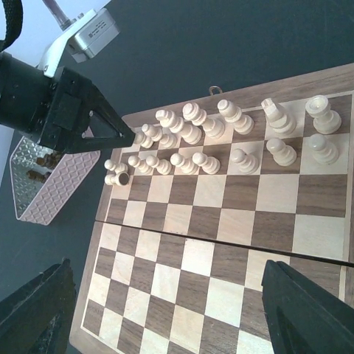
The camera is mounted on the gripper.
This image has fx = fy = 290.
What's the depth to the point at x=245, y=92? Use centimetres.
Answer:
Along the camera's viewing axis, the point at x=245, y=92 is 27.1 centimeters out.
Find which of the point at x=128, y=48 and the point at x=343, y=72 lies farther from the camera.
Answer:
Between the point at x=128, y=48 and the point at x=343, y=72, the one lying at greater depth is the point at x=128, y=48.
If I'm looking through this camera, how far away is the point at x=80, y=18? Use centimetres.
Answer:
Relative to the camera, the point at x=80, y=18 sits at a depth of 24.0 centimeters.
From the camera, how far is the point at x=291, y=99? Use centimetres.
Answer:
Looking through the camera, the point at x=291, y=99 is about 24.0 centimeters away.
What's the range from the camera to the point at x=28, y=86? Use centimetres.
Answer:
From the lens, the point at x=28, y=86 is about 22.3 centimeters away.
Check whether the distance from the camera to the point at x=281, y=82 is below 16 centimeters. Yes or no?
Answer:
No
Q: distance between the point at x=80, y=18 and the point at x=291, y=99? Use centimetres.
Answer:
The point at x=291, y=99 lies at a distance from the point at x=80, y=18 of about 19.0 centimeters.
